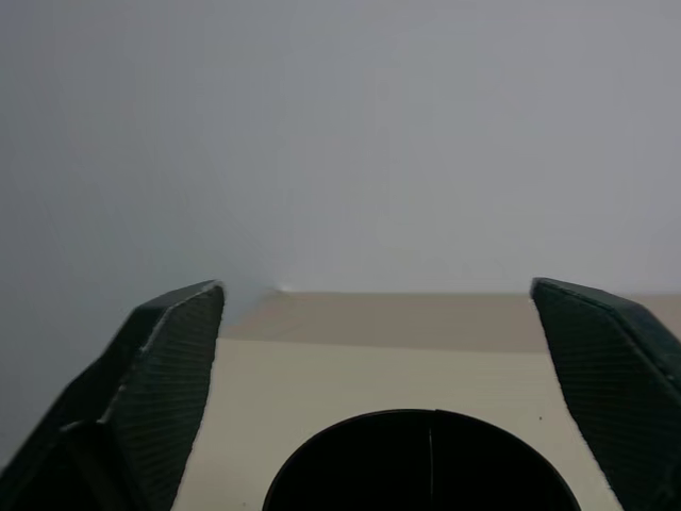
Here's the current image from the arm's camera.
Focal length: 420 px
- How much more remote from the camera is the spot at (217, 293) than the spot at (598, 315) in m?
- 0.023m
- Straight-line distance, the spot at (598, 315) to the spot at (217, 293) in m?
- 0.078m
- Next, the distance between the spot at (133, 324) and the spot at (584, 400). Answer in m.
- 0.084m
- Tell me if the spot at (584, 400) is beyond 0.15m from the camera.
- no
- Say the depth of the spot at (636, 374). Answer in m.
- 0.065m
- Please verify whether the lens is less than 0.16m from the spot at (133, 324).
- yes
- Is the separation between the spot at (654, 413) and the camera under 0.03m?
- no
